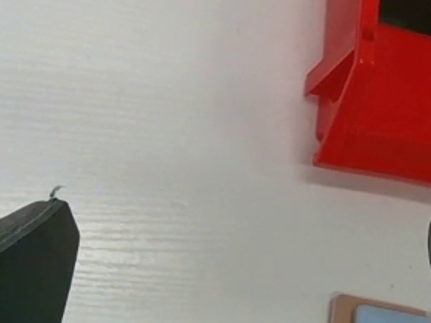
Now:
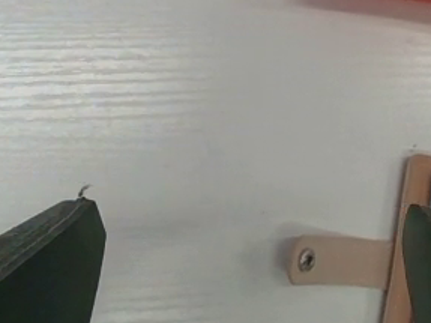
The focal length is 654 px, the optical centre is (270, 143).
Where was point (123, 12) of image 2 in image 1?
[172, 181]
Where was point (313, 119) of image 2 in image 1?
[314, 269]
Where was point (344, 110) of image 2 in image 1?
[338, 263]
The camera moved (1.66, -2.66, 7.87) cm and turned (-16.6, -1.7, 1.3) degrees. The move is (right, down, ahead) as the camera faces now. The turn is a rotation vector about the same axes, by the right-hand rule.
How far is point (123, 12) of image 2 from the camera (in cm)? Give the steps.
In image 1: (172, 181)
Lens distortion: small
With the camera's turn undone = (172, 181) rotated by (16.6, 1.7, -1.3) degrees = (188, -9)
Parallax in x = 188 − 123 = 65 px
Pixels from centre = 188 − 270 = -82 px
Depth = (focal length × move right − pixels from centre × move ahead) / parallax = (654 × 1.66 − (-82) × 7.87) / 65 = (1085.64 − (-645.34)) / 65 = 1730.98 / 65 = 26.6 cm
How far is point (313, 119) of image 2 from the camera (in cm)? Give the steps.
In image 1: (314, 269)
Lens distortion: small
With the camera's turn undone = (314, 269) rotated by (16.6, 1.7, -1.3) degrees = (334, 77)
Parallax in y = 77 − 119 = -42 px
Pixels from centre = 77 − 143 = -66 px
Depth = (focal length × move down − pixels from centre × move ahead) / parallax = (654 × (-2.66) − (-66) × 7.87) / (-42) = (-1739.64 − (-519.42)) / (-42) = -1220.22 / (-42) = 29.1 cm
